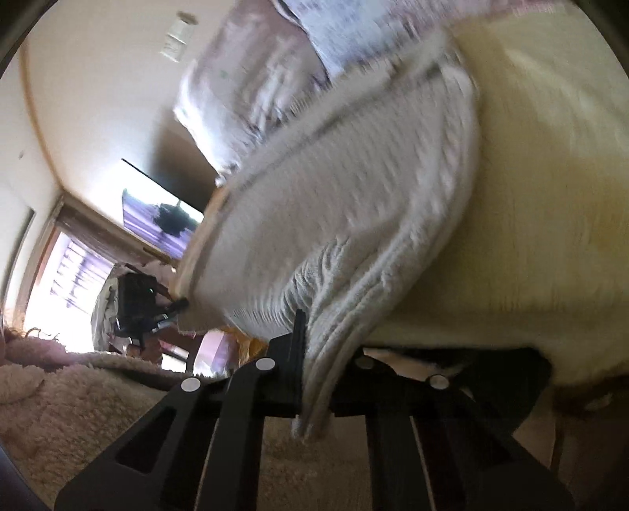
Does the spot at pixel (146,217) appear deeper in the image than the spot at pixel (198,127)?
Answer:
Yes.
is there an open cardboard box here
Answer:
No.
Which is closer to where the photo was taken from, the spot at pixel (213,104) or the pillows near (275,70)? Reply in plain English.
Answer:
For the spot at pixel (213,104) versus the pillows near (275,70), closer to the camera is the pillows near (275,70).
